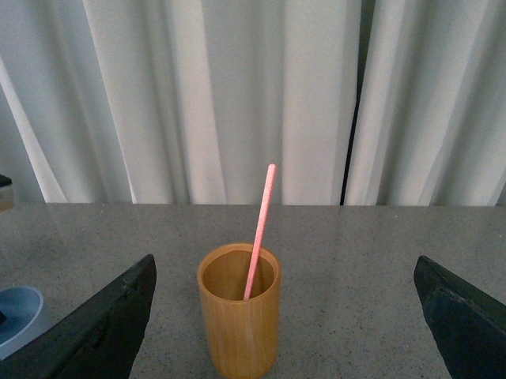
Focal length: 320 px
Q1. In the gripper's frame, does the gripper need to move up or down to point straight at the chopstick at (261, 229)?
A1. down

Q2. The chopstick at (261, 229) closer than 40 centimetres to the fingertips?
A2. yes

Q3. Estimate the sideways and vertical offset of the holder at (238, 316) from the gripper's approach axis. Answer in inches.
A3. 0.9 inches to the left; 6.5 inches down

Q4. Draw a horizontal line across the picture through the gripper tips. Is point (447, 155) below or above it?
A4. above

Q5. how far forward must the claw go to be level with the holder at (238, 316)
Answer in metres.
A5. 0.112 metres

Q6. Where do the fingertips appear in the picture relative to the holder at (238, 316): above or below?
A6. above

